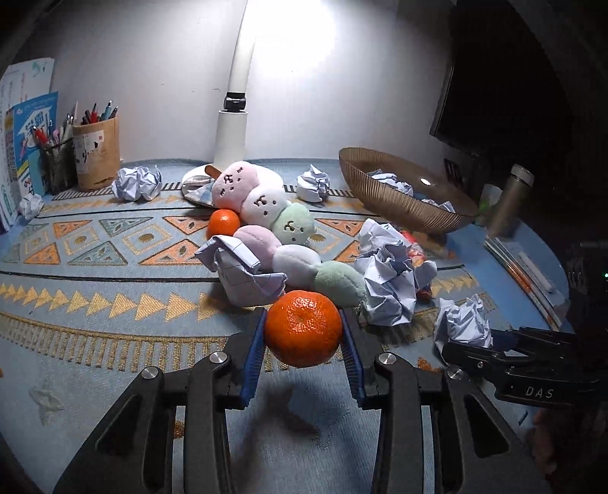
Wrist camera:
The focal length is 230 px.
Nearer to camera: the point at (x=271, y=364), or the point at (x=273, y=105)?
The point at (x=271, y=364)
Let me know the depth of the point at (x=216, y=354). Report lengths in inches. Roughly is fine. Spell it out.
Three inches
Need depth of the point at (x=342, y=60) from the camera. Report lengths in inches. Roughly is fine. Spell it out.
Thirteen inches
